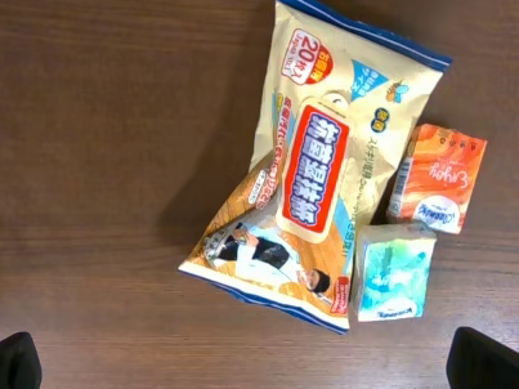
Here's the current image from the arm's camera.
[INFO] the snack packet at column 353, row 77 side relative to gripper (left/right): Right
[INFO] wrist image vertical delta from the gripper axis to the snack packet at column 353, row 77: Up by 0.9 inches
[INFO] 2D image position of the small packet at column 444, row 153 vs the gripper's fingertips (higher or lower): Higher
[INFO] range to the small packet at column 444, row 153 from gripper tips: 10.8 inches
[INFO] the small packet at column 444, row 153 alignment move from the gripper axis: Right by 5.9 inches and down by 1.2 inches
